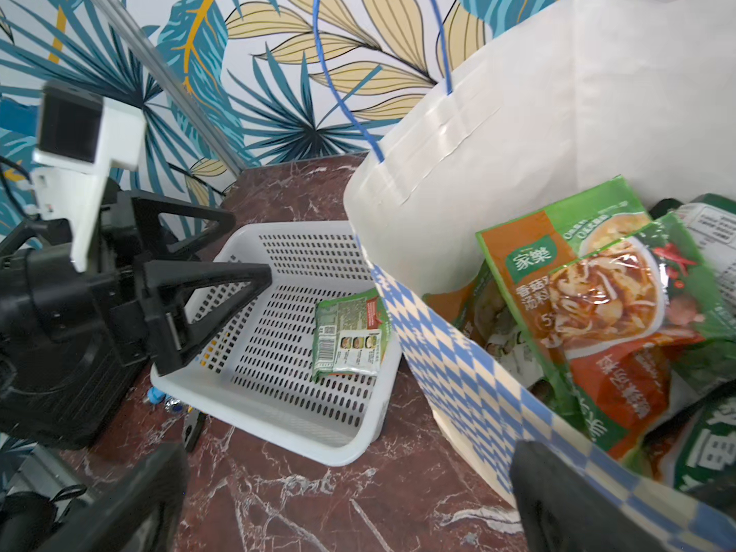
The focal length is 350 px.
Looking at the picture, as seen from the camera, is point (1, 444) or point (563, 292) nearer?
point (563, 292)

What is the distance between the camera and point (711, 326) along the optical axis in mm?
236

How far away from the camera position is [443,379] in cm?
20.4

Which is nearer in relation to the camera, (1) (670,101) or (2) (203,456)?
(1) (670,101)

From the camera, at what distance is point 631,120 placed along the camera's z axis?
301mm

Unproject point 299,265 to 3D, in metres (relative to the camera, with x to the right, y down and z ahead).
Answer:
(-0.115, -0.016, 0.568)

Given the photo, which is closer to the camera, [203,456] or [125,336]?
[125,336]

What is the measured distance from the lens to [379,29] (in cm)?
57.2

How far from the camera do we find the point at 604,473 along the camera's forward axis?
113mm

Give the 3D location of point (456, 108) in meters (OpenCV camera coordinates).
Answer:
(0.067, -0.121, 0.268)

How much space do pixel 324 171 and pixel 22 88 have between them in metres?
0.568

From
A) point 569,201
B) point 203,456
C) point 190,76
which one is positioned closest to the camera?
point 569,201

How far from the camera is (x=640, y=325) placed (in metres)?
0.257

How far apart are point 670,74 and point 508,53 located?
4.48 inches

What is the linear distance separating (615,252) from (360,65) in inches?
21.24

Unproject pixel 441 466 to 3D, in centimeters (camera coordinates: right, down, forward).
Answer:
(7.6, 18.5, 37.5)

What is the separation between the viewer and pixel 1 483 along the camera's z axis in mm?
603

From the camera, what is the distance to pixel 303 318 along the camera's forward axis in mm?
550

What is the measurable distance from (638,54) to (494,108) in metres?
0.102

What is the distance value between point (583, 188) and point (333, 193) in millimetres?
459

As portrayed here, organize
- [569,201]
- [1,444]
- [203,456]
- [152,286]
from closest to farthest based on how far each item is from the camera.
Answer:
[152,286]
[569,201]
[203,456]
[1,444]

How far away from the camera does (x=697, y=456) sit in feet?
0.666

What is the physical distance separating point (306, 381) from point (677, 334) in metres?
0.393
